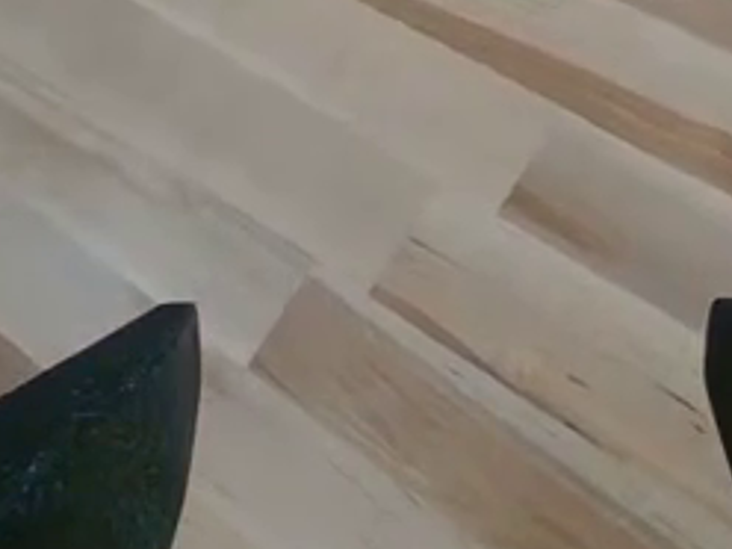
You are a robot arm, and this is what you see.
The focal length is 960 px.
What distance separates the point at <281, 205> from the camera?
A. 64.9 centimetres B. 120.9 centimetres C. 34.8 centimetres
C.
I'd like to know how much farther the point at <113, 270> is than the point at <107, 364> from where the camera is.
A. 51.1 centimetres B. 27.1 centimetres
B.
What's the 3D distance the point at <107, 364> to the point at <579, 116>?
A. 7.6 centimetres B. 26.5 centimetres C. 14.2 centimetres D. 49.4 centimetres
B.
what depth is the point at <579, 116> at
A. 32.6 centimetres B. 19.9 centimetres
A.
Let me know whether the point at <417, 520> is farther from the camera than 60 centimetres.
A. Yes B. No
B.
What's the 3D distance the point at <66, 149> to the point at <417, 520>?
A. 31.8 centimetres B. 7.5 centimetres C. 12.1 centimetres D. 19.6 centimetres
D.
Depth reading at the point at <450, 57>?
A. 34.4 centimetres B. 64.5 centimetres
A.
